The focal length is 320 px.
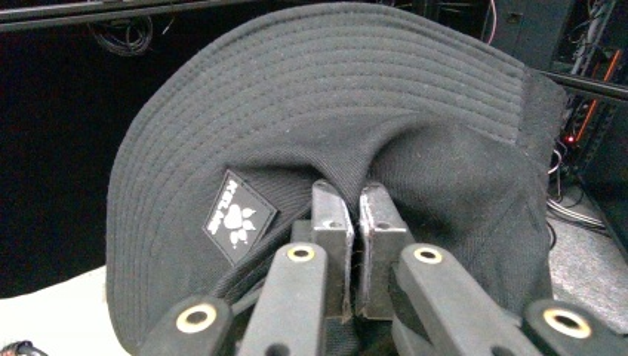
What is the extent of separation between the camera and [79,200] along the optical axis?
3.368 ft

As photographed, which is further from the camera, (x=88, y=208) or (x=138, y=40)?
(x=88, y=208)

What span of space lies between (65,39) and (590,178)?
79.11 inches

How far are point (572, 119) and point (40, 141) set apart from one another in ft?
6.63

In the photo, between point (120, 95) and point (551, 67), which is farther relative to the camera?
point (551, 67)

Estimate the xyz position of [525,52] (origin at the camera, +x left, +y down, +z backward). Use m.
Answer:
(-0.716, -0.423, -1.080)

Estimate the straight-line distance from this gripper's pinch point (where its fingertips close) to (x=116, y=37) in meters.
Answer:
0.99

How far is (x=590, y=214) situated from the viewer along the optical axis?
1.44 metres

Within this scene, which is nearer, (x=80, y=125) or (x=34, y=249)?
(x=80, y=125)

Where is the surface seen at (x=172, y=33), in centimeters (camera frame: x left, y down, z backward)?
(40.8, -41.7, -92.6)

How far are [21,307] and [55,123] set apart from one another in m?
0.65

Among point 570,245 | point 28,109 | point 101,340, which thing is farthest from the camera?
point 570,245

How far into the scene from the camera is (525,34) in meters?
1.07

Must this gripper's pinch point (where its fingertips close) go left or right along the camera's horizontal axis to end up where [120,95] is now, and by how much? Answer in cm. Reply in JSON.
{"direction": "left", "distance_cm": 57.4}

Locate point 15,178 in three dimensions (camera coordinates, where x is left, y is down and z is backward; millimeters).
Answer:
(848, 3, -910)

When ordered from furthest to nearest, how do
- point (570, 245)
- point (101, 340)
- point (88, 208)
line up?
point (570, 245)
point (88, 208)
point (101, 340)

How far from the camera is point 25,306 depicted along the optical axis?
1061 millimetres

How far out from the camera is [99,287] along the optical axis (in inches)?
42.83

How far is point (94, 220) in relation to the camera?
107.9cm

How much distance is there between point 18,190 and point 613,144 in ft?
7.00

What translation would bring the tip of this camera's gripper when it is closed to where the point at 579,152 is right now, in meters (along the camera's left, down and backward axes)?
(-1.219, -0.125, -1.360)

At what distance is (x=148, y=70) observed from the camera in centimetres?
94.5

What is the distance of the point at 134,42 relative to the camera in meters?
0.88

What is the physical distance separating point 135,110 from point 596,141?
1852mm

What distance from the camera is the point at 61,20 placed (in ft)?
2.40

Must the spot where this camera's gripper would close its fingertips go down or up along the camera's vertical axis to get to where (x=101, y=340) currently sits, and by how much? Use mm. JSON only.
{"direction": "down", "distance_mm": 475}

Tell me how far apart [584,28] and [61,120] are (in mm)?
2023
